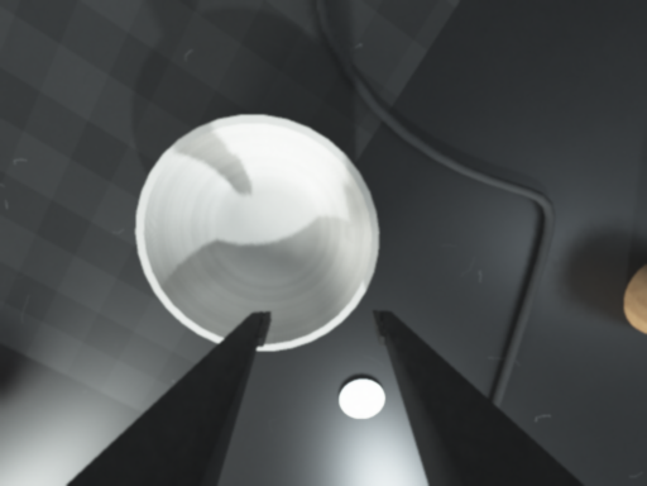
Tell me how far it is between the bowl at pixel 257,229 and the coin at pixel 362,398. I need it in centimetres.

As the crow flies, the bowl at pixel 257,229 to the coin at pixel 362,398 is 11.2 centimeters.

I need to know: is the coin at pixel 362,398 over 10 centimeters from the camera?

yes

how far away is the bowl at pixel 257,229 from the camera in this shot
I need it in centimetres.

The camera sees the bowl at pixel 257,229 at a depth of 16.1 centimeters.

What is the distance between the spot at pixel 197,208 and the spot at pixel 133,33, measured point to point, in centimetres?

The spot at pixel 197,208 and the spot at pixel 133,33 sit about 7.9 centimeters from each other.

